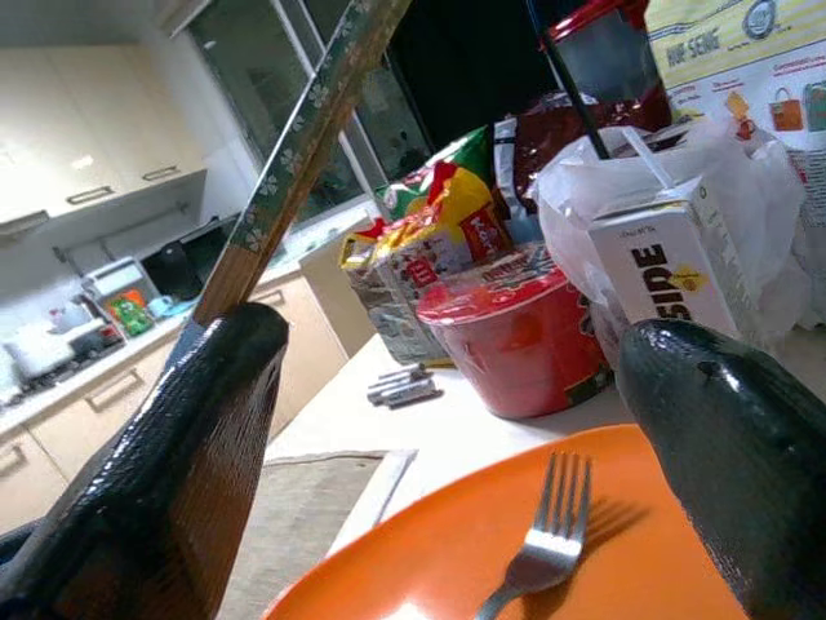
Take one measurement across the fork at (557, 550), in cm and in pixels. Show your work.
Physical size ≈ 2.4 cm
Opposite edges: (525, 536), (578, 560)
Size in pixels = √((578 − 525)² + (560 − 536)²) = 58 px
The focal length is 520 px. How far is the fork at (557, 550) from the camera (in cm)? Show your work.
Depth = focal length × physical size ÷ size in pixels = 520 × 2.4 ÷ 58 = 21.5 cm
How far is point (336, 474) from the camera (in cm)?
37.1
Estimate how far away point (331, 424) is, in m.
0.460
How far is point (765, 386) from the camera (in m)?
0.068
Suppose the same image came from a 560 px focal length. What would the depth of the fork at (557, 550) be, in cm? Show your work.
Depth = focal length × physical size ÷ size in pixels = 560 × 2.4 ÷ 58 = 23.2 cm
